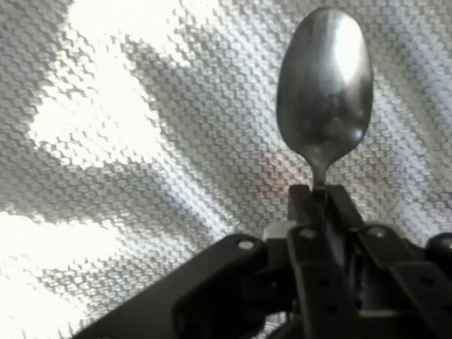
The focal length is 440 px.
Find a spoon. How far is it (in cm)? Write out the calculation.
Location: (324, 82)
Edge pixels: (324, 8), (324, 179)
Span in the image = 179 - 8 = 171 px
Real span ~ 6.2 cm
Distance from the camera = focal length * real span / span in the image = 440 * 6.2 / 171 = 16.0 cm
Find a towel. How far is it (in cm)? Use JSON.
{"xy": [213, 103], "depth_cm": 19.6}
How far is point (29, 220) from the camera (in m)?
0.203
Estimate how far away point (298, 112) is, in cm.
15.5
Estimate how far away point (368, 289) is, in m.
0.125
